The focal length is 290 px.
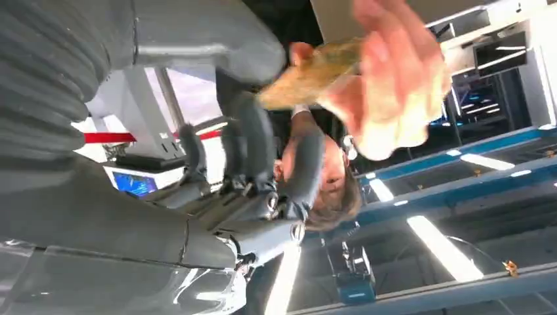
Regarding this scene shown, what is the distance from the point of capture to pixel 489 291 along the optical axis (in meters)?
2.005

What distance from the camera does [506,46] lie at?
2.592m

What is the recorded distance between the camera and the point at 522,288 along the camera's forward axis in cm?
195.2

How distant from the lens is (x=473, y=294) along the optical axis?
6.654ft

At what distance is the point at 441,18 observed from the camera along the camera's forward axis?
0.244 meters

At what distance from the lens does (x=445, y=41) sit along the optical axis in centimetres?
253.8

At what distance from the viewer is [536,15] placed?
2.406m

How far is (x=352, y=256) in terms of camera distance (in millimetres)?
2220

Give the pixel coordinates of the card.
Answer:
(309,73)
